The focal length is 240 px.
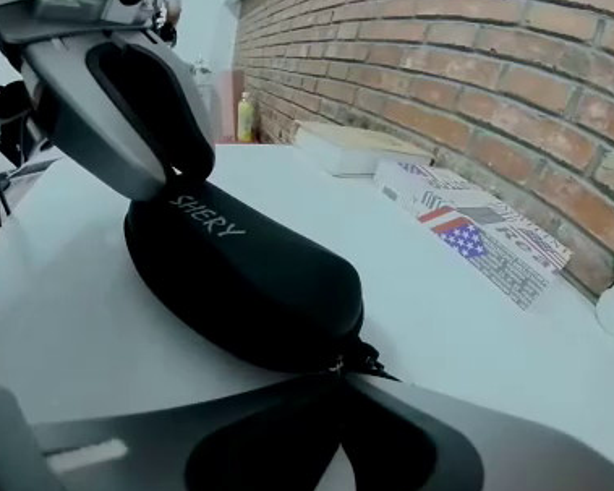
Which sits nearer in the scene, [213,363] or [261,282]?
[261,282]

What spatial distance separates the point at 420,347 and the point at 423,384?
26 mm

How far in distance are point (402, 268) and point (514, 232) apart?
6.28 inches

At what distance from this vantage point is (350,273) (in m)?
0.111

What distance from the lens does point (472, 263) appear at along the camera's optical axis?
21.3cm

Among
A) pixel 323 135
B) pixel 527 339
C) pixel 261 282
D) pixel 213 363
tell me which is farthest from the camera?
pixel 323 135

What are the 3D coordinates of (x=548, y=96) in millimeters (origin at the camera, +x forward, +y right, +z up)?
(214, 324, 216)

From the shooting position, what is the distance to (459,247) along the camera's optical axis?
22.6 cm

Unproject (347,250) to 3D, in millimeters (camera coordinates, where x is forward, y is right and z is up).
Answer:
(206, 34, -4)

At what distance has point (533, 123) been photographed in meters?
0.243

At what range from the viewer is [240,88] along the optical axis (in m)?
1.090

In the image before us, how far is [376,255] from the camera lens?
207mm

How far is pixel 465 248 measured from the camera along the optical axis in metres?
0.219

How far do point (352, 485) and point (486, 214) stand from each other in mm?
297

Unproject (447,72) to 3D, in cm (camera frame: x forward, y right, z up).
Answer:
(34.8, 24.3, 32.0)

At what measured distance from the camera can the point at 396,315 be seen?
15.4 cm

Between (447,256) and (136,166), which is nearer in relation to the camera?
(136,166)

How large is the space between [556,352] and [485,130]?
1.121 ft

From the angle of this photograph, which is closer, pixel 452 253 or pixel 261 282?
pixel 261 282

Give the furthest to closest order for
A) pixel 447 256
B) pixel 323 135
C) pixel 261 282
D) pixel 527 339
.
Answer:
pixel 323 135 → pixel 447 256 → pixel 527 339 → pixel 261 282

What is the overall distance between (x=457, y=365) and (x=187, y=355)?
155mm

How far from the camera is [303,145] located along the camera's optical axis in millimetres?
399

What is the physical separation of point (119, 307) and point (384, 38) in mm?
679
